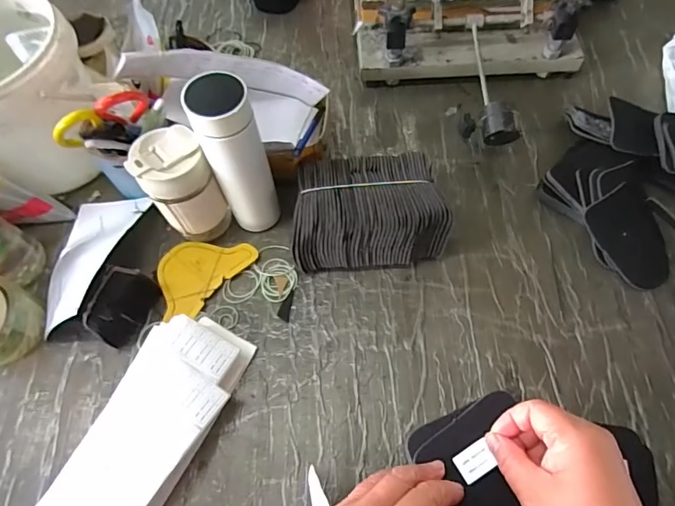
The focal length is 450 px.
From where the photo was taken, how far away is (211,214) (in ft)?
1.95

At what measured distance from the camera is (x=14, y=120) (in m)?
0.53

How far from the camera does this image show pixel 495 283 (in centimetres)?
58.6

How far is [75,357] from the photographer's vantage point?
1.876 ft

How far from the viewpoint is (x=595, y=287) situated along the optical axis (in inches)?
22.52

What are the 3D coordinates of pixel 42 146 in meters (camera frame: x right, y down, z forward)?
(-0.356, -0.130, 0.574)

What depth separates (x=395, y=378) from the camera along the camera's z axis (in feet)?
1.78

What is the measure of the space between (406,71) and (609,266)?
41.9cm

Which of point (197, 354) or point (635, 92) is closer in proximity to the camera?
point (197, 354)

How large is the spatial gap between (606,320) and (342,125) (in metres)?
0.47

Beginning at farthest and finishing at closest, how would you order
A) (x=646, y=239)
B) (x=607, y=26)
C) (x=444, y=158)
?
(x=607, y=26) > (x=444, y=158) > (x=646, y=239)

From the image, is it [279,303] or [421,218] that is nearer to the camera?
[421,218]

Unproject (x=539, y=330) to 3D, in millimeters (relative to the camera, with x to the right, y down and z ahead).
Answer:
(257, 99, 554)

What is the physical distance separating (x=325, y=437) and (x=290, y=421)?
0.150 ft

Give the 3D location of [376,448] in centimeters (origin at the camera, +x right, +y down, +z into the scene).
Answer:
(4.5, 22.0, 50.7)

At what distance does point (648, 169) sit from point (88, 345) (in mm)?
787

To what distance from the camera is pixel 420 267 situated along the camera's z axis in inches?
23.73

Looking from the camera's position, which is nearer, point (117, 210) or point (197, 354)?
point (197, 354)

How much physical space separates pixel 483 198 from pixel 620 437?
34.5cm

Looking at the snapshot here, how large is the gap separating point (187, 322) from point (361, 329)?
0.681 feet

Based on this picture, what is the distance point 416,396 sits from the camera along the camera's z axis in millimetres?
531

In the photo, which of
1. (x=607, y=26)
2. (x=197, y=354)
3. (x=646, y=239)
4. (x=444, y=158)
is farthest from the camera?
(x=607, y=26)

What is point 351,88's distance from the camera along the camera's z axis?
2.443ft
